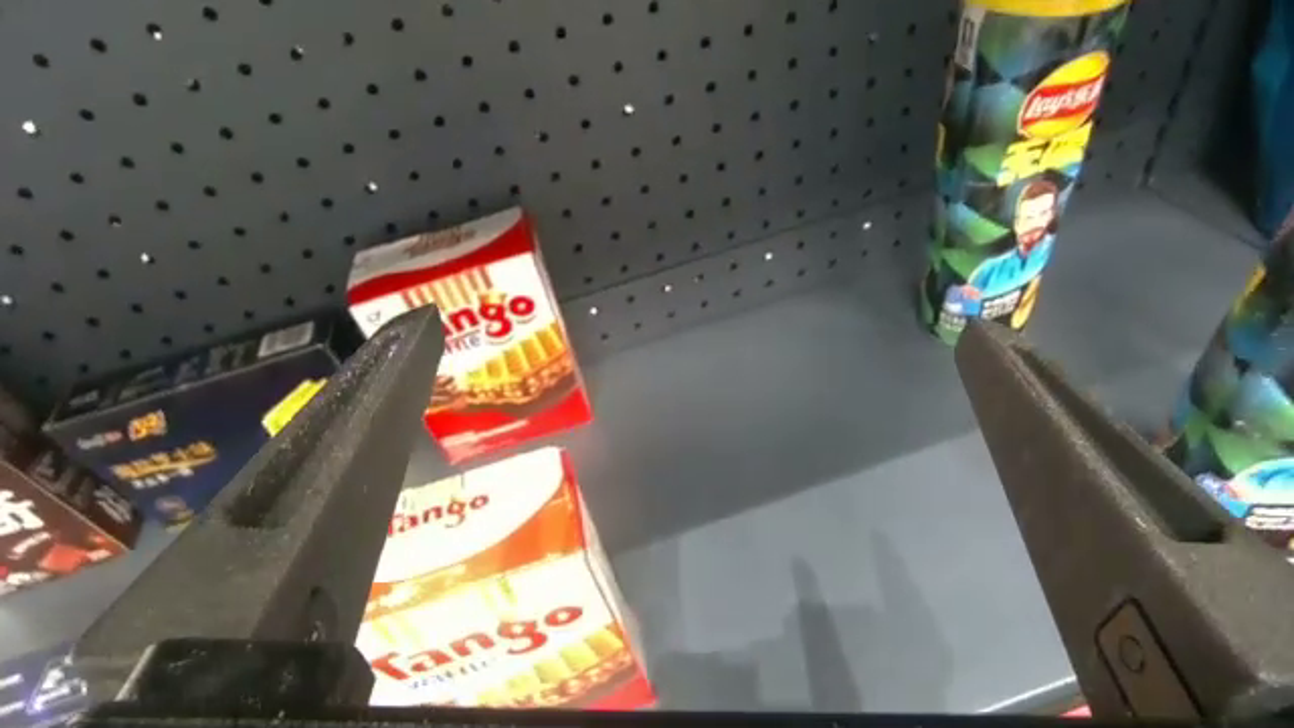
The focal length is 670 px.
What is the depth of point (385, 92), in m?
0.332
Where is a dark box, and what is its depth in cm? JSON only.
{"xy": [158, 425], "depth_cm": 36.9}
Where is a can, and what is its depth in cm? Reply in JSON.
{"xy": [1036, 43], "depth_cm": 29.0}
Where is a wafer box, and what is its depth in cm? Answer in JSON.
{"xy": [510, 397], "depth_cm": 40.5}
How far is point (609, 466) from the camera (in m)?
0.405
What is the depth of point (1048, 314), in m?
0.441
